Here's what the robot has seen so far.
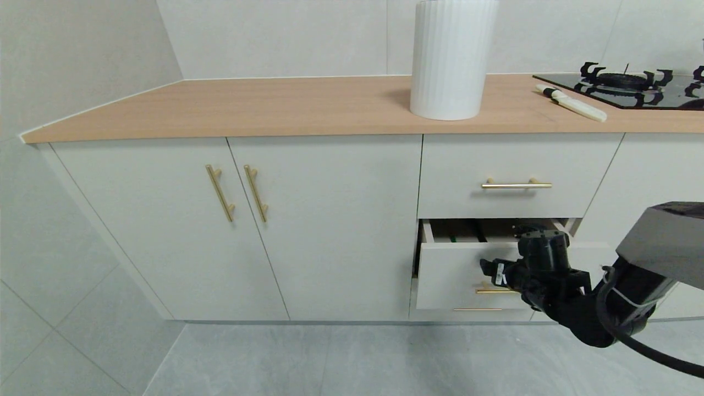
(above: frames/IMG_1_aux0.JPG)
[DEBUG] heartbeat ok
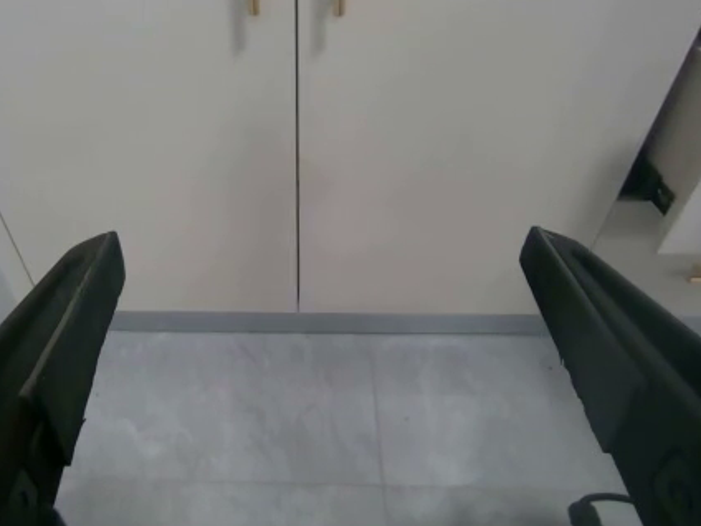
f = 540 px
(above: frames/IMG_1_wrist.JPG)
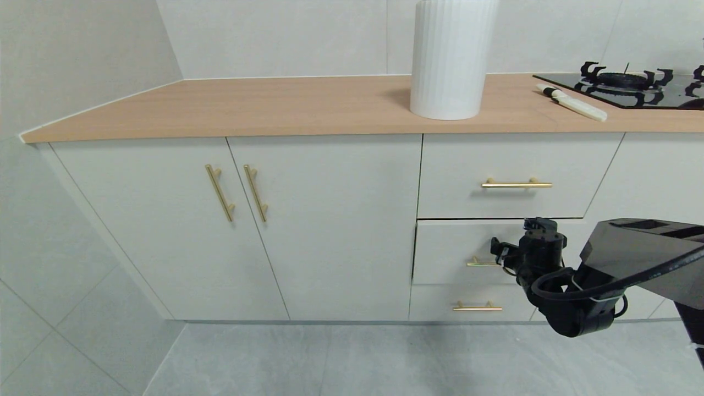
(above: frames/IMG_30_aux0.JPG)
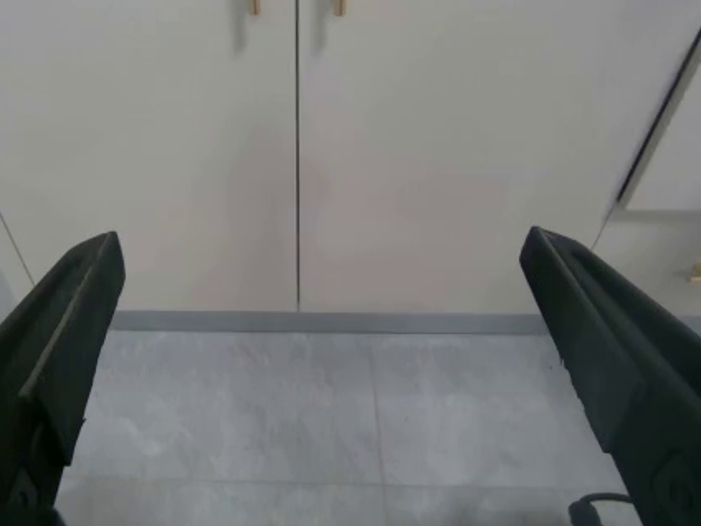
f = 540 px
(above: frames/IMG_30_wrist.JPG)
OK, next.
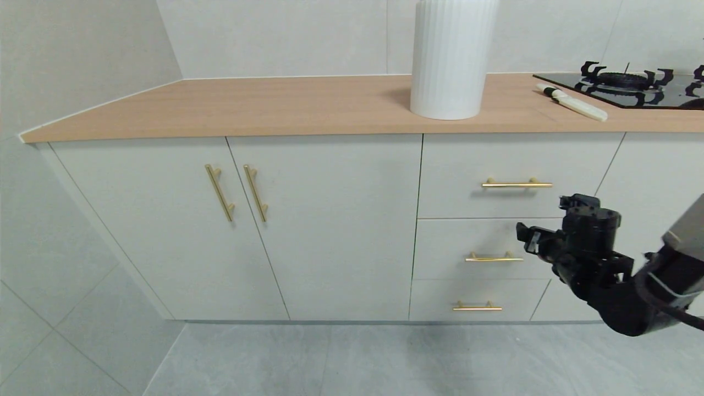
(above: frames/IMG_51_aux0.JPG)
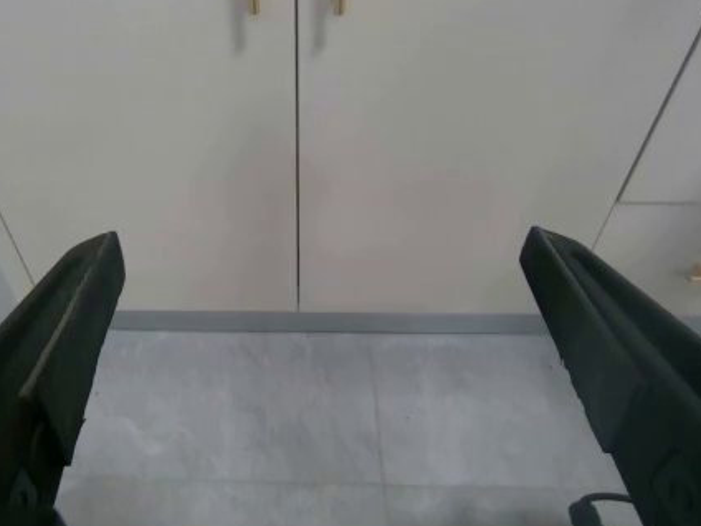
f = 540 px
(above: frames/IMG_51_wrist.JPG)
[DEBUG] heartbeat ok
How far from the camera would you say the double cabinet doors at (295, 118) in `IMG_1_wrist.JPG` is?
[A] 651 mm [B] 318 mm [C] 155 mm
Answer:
[A] 651 mm
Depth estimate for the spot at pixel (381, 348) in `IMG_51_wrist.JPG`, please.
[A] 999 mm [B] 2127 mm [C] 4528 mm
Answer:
[A] 999 mm
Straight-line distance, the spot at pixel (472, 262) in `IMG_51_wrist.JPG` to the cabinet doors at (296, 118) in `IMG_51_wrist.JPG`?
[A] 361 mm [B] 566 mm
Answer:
[A] 361 mm
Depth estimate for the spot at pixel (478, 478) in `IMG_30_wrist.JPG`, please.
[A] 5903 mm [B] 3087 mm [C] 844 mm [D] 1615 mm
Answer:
[C] 844 mm
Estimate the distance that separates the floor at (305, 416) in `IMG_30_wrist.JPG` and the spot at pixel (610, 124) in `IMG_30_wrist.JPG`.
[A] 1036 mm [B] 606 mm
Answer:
[B] 606 mm
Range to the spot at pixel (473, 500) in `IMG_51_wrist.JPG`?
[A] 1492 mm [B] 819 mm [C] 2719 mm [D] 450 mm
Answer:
[B] 819 mm
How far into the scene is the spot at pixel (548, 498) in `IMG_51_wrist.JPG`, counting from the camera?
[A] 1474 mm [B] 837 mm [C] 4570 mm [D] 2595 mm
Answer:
[B] 837 mm
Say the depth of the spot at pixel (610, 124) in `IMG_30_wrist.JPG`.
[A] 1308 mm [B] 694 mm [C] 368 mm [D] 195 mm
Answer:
[B] 694 mm
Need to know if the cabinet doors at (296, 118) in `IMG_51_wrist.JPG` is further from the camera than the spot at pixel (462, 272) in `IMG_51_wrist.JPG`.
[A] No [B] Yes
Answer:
[A] No
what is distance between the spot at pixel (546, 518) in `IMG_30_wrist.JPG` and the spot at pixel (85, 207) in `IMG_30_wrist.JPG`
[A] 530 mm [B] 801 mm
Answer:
[B] 801 mm
